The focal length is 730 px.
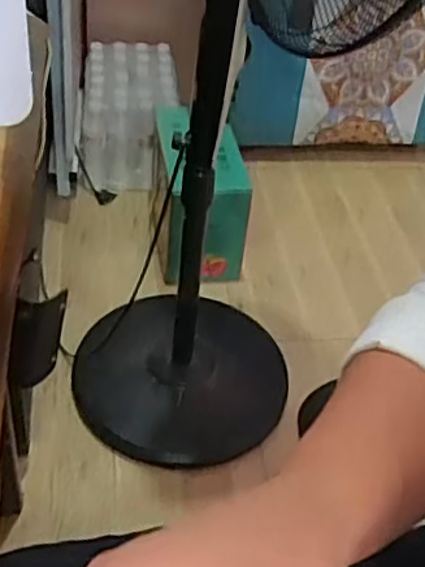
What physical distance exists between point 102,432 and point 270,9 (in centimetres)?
73.3

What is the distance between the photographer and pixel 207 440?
1.248 m

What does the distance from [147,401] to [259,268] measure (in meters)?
0.412

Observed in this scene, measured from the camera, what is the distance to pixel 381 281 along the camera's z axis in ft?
5.141

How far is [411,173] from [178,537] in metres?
1.737

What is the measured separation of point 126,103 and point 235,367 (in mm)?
618

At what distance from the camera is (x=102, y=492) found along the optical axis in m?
1.127

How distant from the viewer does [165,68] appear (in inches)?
66.40

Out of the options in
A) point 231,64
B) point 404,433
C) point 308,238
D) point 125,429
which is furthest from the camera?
point 308,238

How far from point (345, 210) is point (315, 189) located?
0.301 feet

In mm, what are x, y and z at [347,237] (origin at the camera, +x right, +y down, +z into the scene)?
(301, -105, 1627)

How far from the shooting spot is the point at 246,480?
1.204 metres

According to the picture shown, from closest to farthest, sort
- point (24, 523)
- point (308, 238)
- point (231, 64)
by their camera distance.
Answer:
1. point (231, 64)
2. point (24, 523)
3. point (308, 238)

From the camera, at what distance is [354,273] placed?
156.6 cm

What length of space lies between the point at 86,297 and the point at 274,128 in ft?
2.110

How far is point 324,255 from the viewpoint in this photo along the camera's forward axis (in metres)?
1.582

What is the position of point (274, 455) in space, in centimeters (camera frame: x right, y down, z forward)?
(10.4, 28.6, 124.4)

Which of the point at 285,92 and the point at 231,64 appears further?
the point at 285,92

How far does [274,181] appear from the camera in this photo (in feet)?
5.577

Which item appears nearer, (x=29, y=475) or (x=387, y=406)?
(x=387, y=406)

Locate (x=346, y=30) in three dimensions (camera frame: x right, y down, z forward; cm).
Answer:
(14.2, -26.9, 76.0)

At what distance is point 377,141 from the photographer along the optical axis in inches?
72.52

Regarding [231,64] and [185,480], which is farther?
[185,480]
